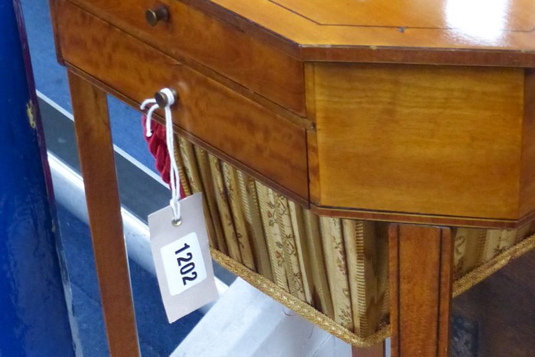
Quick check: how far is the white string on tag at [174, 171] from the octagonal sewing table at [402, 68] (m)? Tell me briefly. Best guess: 0.23m.
